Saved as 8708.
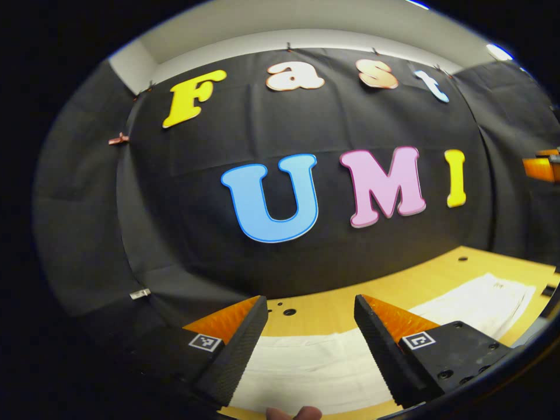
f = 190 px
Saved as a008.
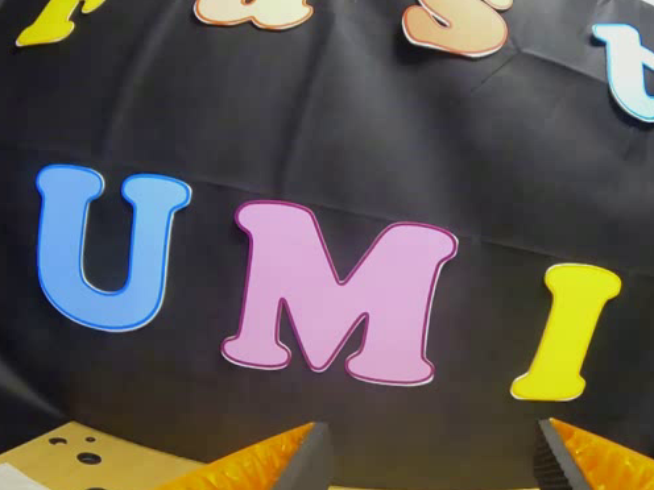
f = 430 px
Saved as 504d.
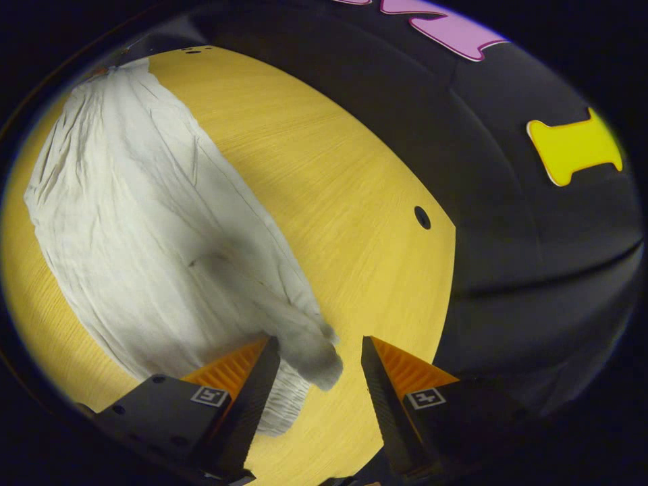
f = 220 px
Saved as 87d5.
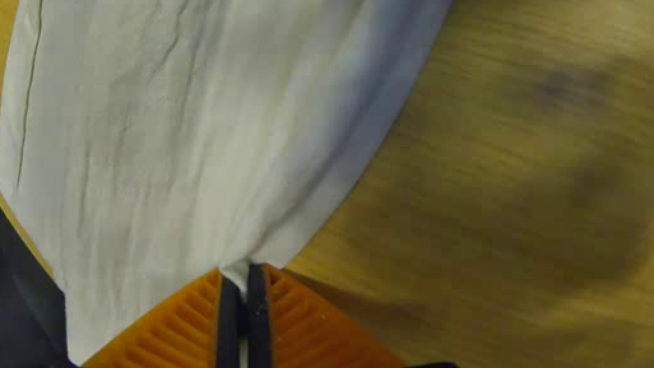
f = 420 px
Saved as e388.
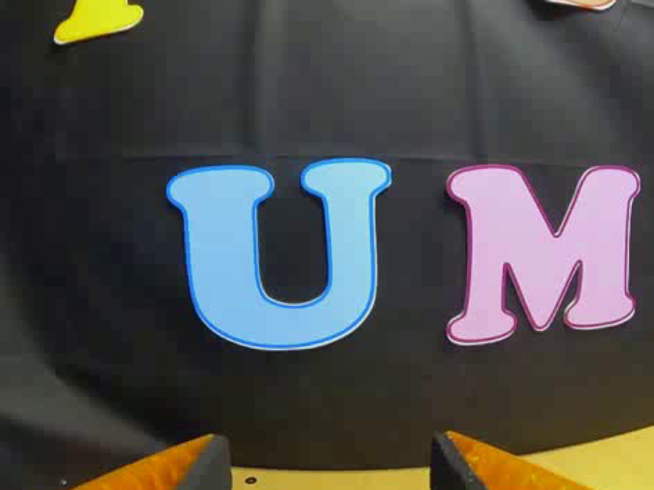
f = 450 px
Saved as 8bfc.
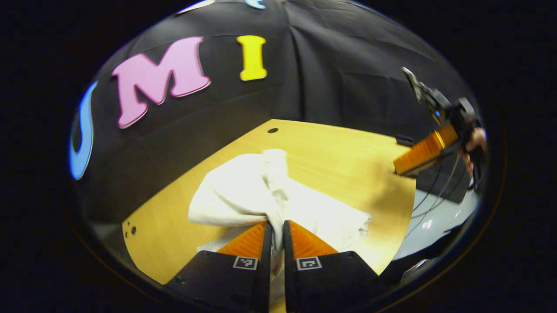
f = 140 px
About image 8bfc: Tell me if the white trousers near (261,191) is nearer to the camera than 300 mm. yes
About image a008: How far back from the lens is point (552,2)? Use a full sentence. Measured from the camera, point (552,2) is 607 mm away.
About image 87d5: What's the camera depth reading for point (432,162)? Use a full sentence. The camera is separated from point (432,162) by 122 mm.
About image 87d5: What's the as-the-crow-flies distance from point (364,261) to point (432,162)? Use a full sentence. Between point (364,261) and point (432,162), the distance is 46 mm.
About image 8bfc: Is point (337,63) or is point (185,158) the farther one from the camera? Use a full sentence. Looking at point (337,63) and point (185,158), the one further back is point (337,63).
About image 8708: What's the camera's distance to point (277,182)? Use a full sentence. The z-distance from the camera to point (277,182) is 631 mm.
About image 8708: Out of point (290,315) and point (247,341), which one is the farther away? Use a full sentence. Of point (290,315) and point (247,341), the more distant from the viewpoint is point (290,315).
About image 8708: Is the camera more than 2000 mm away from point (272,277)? no
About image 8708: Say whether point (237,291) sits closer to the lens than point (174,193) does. no
